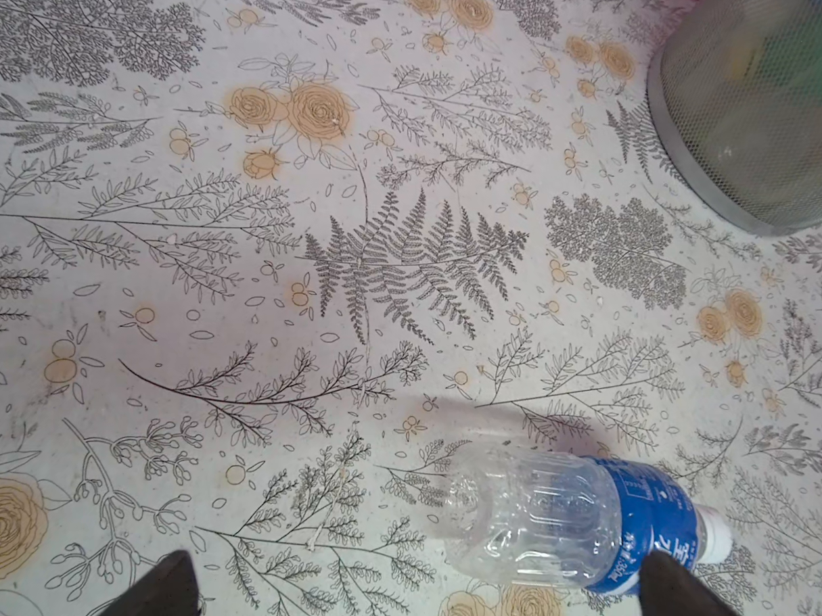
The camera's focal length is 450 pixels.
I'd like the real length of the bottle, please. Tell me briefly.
Roughly 164 millimetres.
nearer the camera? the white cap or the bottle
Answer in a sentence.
That would be the bottle.
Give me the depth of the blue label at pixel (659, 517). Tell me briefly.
Around 220 millimetres.
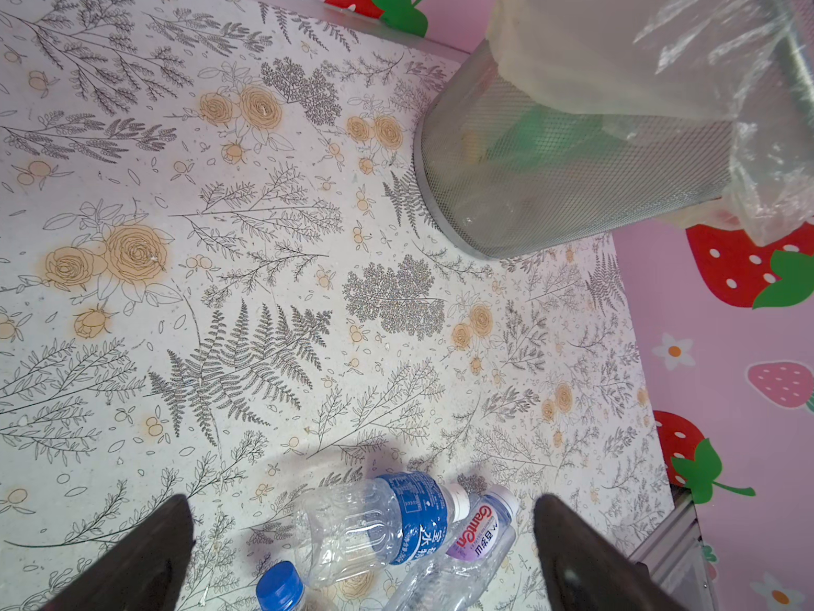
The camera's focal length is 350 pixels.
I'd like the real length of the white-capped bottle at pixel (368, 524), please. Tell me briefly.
Roughly 158 millimetres.
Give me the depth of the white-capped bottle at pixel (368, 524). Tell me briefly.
Around 266 millimetres.
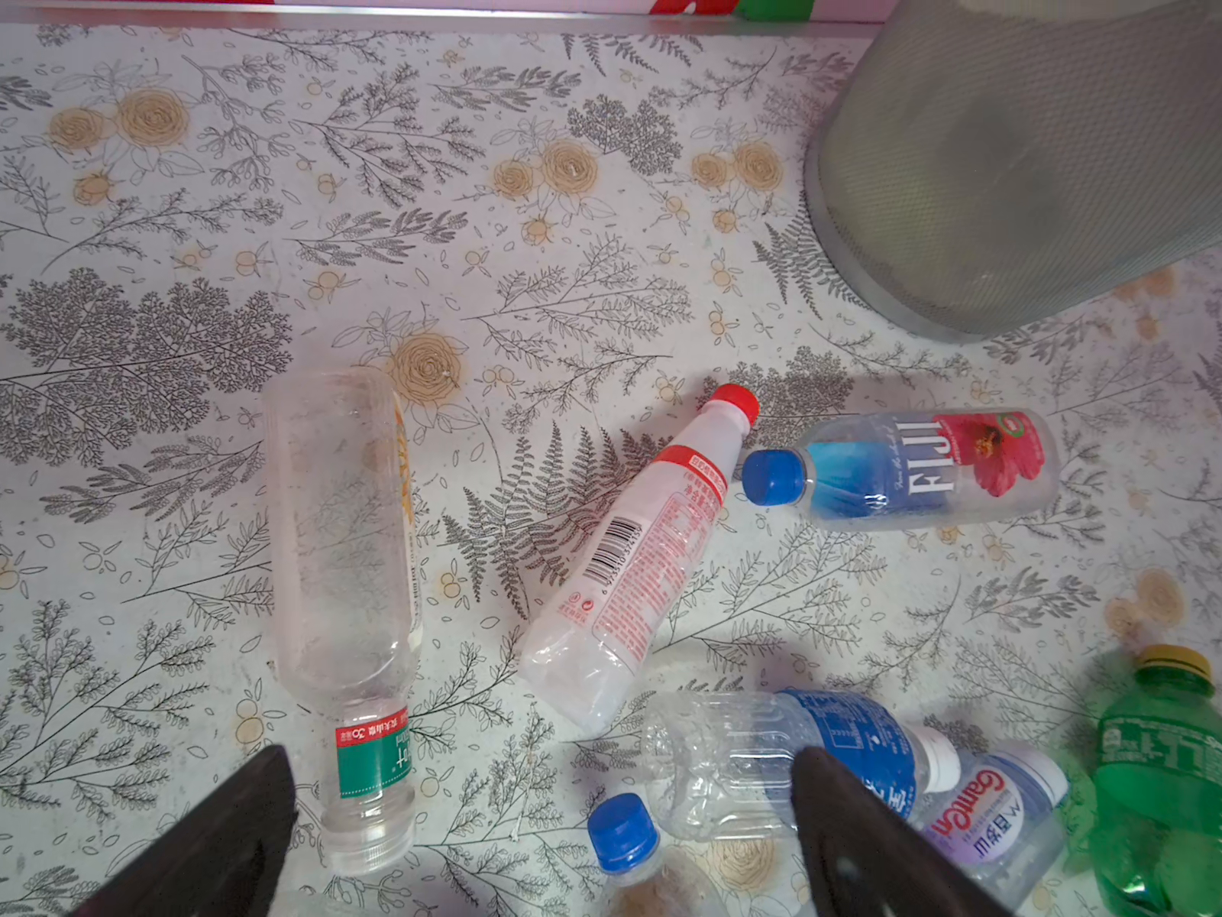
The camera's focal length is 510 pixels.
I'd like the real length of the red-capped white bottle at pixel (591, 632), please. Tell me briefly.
Roughly 197 millimetres.
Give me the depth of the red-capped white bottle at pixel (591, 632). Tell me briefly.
Around 232 millimetres.
